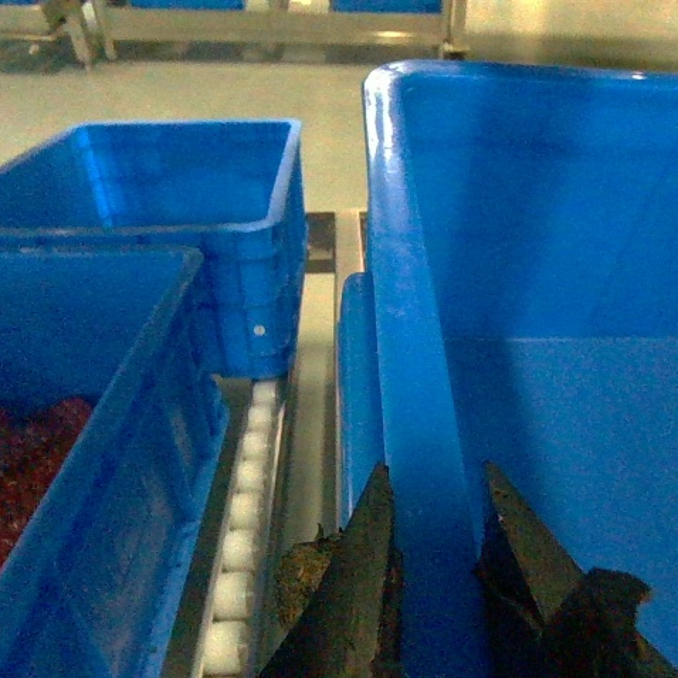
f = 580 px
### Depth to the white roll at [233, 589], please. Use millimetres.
Looks like 385 millimetres.

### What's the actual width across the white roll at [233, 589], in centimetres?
I'd put it at 2.5 centimetres.

